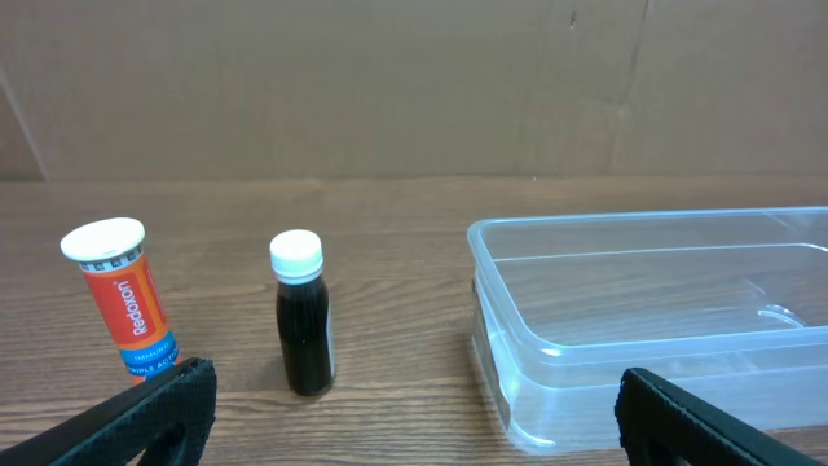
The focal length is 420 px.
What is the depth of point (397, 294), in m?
0.386
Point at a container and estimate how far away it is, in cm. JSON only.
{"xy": [679, 293], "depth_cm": 35.9}
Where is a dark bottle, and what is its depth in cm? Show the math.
Position in the image: (303, 306)
Endpoints: (278, 315), (329, 310)
Apparent span = sqrt((329 - 278)^2 + (315 - 310)^2) = 51 px
Actual span ≈ 3.1 cm
Distance = focal length * actual span / apparent span = 420 * 3.1 / 51 = 25.5 cm
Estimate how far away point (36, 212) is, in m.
0.497
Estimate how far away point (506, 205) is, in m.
0.549
